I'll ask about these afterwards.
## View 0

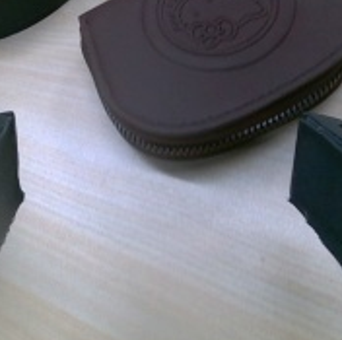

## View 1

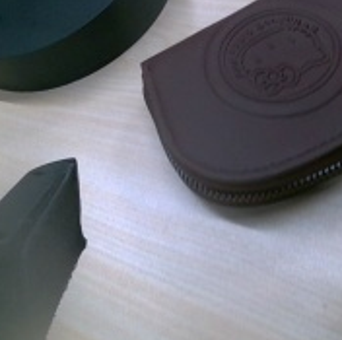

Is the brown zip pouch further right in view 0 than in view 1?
no
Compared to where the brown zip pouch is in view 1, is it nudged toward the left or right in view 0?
left
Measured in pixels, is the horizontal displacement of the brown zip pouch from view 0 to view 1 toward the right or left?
right
